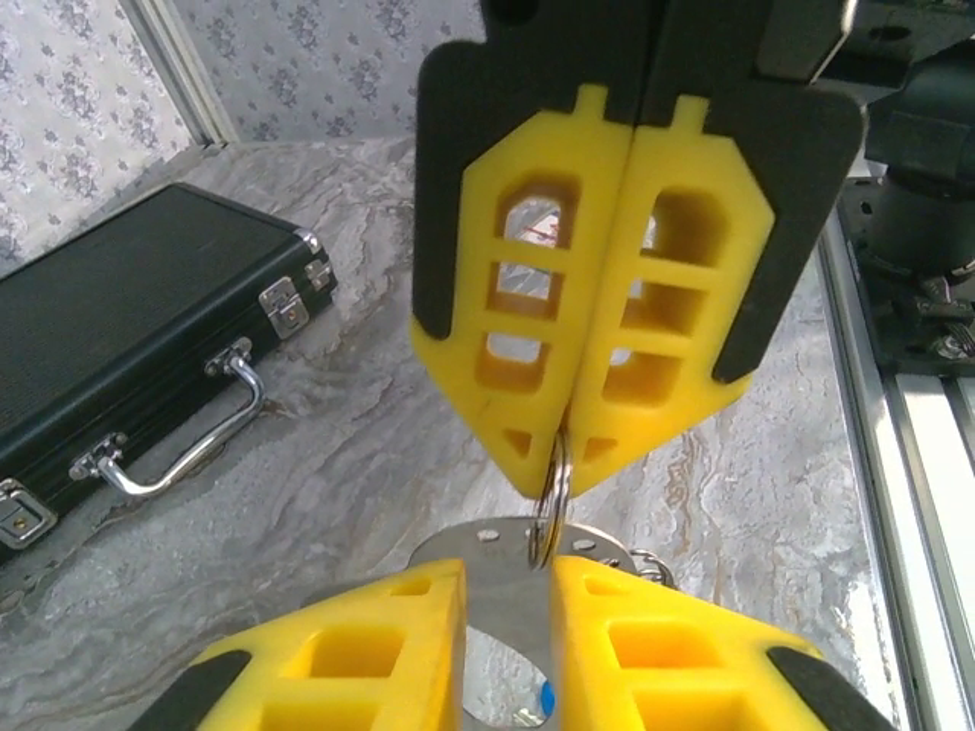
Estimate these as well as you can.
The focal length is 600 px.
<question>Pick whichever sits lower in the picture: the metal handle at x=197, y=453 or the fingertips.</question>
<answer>the fingertips</answer>
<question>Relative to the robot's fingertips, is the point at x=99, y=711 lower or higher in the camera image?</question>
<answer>lower</answer>
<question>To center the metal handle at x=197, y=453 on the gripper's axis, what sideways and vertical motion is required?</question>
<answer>left: 7.4 in, then down: 5.3 in</answer>
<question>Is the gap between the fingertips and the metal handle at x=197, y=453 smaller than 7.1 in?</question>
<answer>no</answer>
